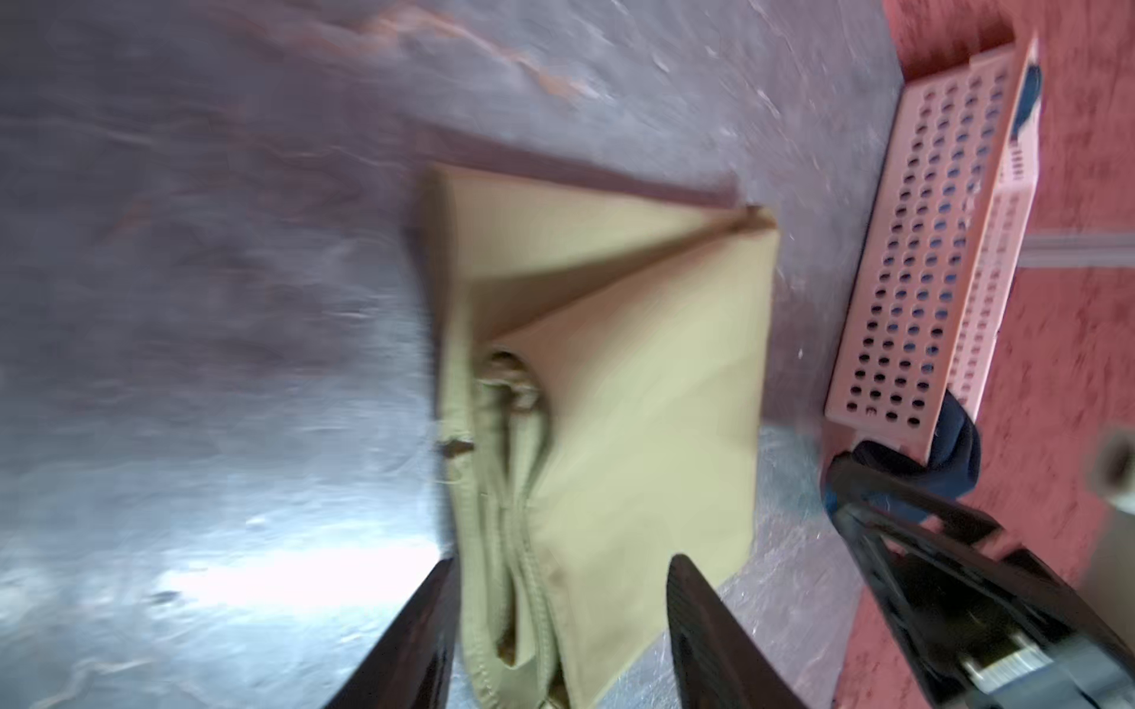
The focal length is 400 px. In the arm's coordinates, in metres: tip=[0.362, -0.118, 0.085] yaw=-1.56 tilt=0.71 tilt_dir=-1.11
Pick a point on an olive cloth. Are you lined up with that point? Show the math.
Olive cloth: pixel (557, 279)
Where the gripper would land, going straight down: (441, 467)
Offset right in the image ≈ 0.044 m
Offset up in the image ≈ 0.066 m
Image right, in the arm's axes = (cos(yaw), sin(yaw)) = (cos(-1.56), sin(-1.56)) = (0.011, -1.000)
Image up, in the arm's axes = (-sin(yaw), cos(yaw)) = (1.000, 0.011)
Move = offset right * image right + offset up * image up = 0.044 * (0.011, -1.000) + 0.066 * (1.000, 0.011) = (0.066, -0.043) m
New position = tip + move = (0.362, -0.118) + (0.066, -0.043) = (0.428, -0.161) m
Length of the move = sqrt(0.066^2 + (-0.043)^2) = 0.079 m
Lined up (within 0.02 m)? 0.079 >= 0.02, so no
